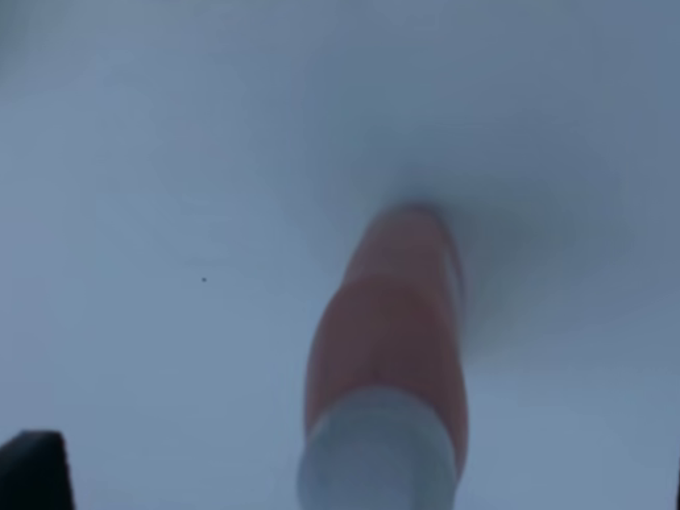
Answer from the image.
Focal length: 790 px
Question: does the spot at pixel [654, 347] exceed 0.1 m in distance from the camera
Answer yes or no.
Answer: yes

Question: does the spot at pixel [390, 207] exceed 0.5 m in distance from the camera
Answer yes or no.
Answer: no

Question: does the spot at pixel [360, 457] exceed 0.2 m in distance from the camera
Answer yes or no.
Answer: no

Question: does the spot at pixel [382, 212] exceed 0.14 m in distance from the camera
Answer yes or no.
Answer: yes

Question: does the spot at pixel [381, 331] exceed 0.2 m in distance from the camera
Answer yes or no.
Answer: no

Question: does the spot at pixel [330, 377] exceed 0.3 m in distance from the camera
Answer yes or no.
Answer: no

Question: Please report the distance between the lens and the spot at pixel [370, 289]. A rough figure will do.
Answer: 0.18 m

